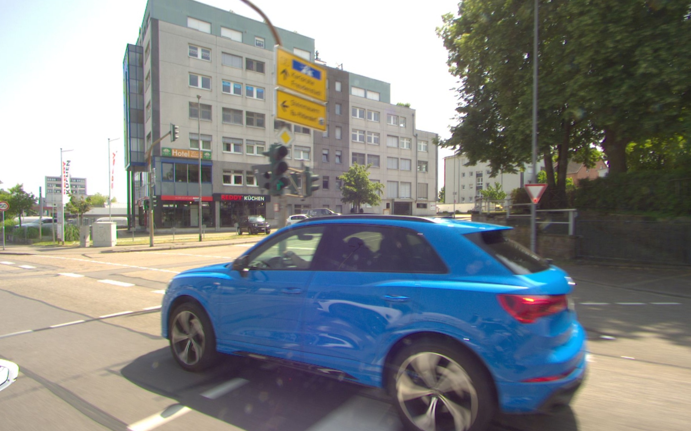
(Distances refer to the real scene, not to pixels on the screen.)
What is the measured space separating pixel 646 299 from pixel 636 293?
926mm

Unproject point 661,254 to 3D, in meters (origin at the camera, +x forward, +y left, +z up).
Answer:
(11.61, -9.95, -1.19)

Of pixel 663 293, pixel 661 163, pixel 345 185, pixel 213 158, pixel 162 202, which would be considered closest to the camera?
pixel 663 293

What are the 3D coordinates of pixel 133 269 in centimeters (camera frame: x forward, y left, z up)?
(1291, 746, -182)

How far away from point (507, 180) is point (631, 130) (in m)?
65.4

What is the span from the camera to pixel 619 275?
10.5 meters

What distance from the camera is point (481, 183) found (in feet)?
263

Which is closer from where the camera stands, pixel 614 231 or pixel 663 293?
pixel 663 293

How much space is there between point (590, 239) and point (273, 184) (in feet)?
40.8

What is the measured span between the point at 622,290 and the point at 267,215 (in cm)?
3743

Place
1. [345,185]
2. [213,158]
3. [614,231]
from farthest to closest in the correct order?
1. [345,185]
2. [213,158]
3. [614,231]

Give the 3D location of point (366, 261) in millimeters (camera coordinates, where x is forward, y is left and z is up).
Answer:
(3518, -204, -427)

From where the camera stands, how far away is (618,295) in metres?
8.15

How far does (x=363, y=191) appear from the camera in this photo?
41.9 metres

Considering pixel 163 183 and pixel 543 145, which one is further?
pixel 163 183

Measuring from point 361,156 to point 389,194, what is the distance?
7.10 m

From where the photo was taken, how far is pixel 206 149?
1536 inches

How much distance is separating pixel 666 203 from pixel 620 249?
1.90m

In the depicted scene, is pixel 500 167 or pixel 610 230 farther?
pixel 500 167

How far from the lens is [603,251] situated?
503 inches

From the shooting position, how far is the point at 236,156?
40704mm

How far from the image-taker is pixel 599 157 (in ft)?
82.7

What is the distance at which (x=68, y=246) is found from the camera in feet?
79.9
